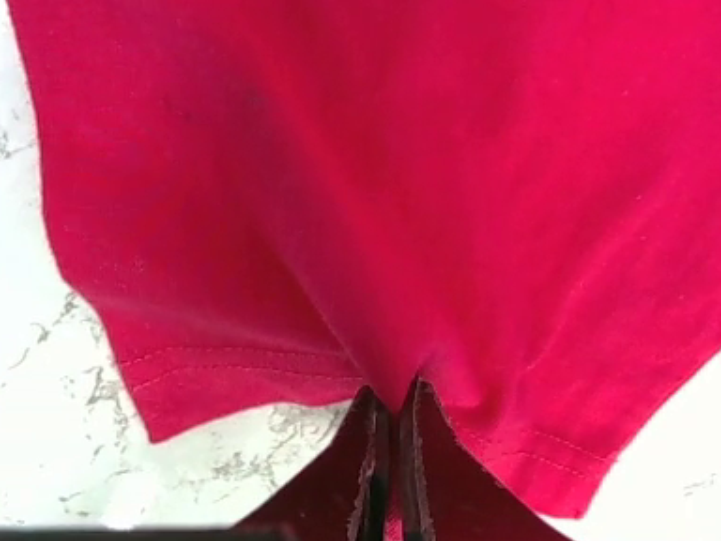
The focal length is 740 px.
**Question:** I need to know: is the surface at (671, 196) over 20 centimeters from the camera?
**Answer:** No

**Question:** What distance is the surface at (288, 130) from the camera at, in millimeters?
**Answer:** 141 millimeters

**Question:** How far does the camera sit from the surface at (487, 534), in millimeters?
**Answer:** 76 millimeters

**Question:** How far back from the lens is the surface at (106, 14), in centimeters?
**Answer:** 13.0 centimeters

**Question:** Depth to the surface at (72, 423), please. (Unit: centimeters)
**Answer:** 16.5 centimeters

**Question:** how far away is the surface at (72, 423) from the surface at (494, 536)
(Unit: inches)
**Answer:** 4.7 inches

